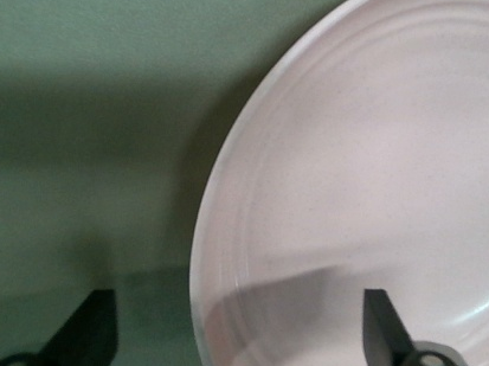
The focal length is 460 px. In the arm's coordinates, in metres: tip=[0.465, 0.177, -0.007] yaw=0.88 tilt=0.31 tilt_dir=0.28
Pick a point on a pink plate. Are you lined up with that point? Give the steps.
Pink plate: pixel (437, 153)
Going straight down, the gripper lands at: (240, 303)
Gap right in the image ≈ 0.077 m
Gap up in the image ≈ 0.048 m
Image right, in the arm's axes = (cos(yaw), sin(yaw)) = (cos(0.88), sin(0.88)) = (0.637, 0.771)
Image up, in the arm's axes = (-sin(yaw), cos(yaw)) = (-0.771, 0.637)
Move = gap right · image right + gap up · image up = 0.077 · (0.637, 0.771) + 0.048 · (-0.771, 0.637) = (0.012, 0.090) m
New position = tip + move = (0.465, 0.177) + (0.012, 0.090) = (0.477, 0.267) m
Distance to move = √(0.012² + 0.090²) = 0.091 m
Lined up (within 0.02 m)? 0.091 ≥ 0.02, so no
